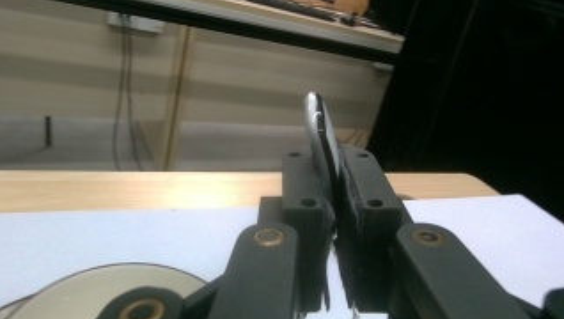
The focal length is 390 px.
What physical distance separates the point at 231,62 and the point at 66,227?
48.66 inches

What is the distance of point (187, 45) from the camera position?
1.378 m

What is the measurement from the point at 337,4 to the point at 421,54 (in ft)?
2.887

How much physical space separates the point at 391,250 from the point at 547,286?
0.477 m

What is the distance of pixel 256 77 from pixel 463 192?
1063mm

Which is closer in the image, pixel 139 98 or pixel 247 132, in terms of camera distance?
pixel 139 98

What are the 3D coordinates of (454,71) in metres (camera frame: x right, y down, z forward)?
(0.655, -0.333, 1.436)

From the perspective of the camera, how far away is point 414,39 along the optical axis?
1357mm

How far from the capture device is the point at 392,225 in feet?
0.256

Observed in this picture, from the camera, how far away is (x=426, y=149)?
1604mm

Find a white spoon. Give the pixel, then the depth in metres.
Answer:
(320, 135), 0.095 metres

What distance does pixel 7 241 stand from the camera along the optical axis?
29.8cm

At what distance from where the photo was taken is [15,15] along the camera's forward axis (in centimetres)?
108.8

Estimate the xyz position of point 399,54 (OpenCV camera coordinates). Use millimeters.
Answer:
(424, -380, 1367)

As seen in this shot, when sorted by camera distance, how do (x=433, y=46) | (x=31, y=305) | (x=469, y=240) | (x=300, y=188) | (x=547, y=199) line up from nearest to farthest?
1. (x=300, y=188)
2. (x=31, y=305)
3. (x=469, y=240)
4. (x=547, y=199)
5. (x=433, y=46)

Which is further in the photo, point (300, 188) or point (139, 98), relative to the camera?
point (139, 98)

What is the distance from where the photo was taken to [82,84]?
4.115ft

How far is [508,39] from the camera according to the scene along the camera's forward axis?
1.369 metres
